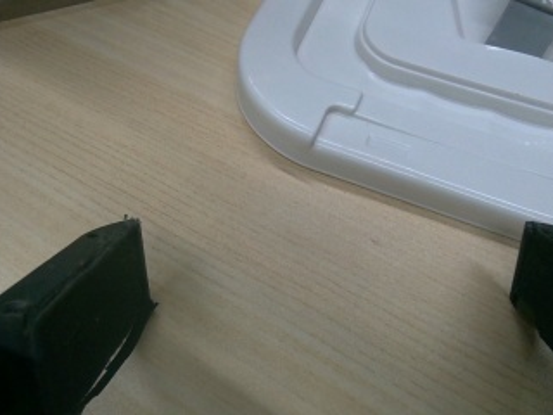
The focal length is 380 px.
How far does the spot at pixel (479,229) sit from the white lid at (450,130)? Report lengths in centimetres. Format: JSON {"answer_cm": 3.0}
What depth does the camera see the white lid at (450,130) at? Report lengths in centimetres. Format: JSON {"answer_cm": 10.9}
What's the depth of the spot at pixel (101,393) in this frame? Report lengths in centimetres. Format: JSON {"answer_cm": 8.6}
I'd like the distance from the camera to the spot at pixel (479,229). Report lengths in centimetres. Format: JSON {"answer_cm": 10.2}
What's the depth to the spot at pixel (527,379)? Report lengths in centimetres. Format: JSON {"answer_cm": 8.4}
